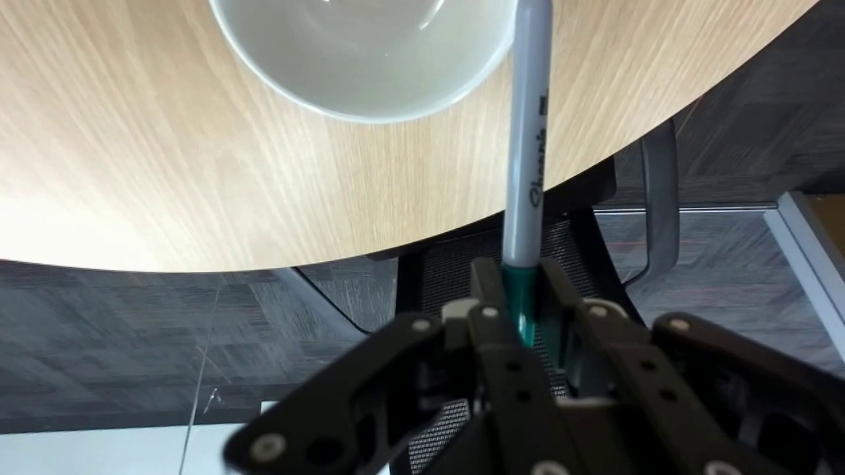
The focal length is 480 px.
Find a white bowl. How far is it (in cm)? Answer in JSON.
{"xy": [373, 60], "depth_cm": 26.0}
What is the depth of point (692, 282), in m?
2.31
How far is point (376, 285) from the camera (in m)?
2.14
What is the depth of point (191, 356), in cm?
278.7
